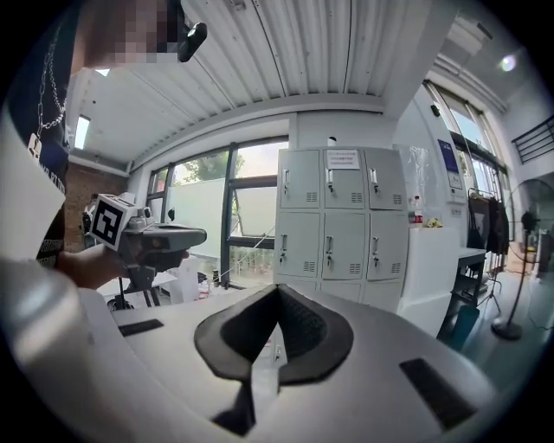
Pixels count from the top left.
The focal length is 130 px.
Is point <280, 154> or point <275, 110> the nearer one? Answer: point <280, 154>
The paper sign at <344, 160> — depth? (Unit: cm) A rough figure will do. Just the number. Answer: 79
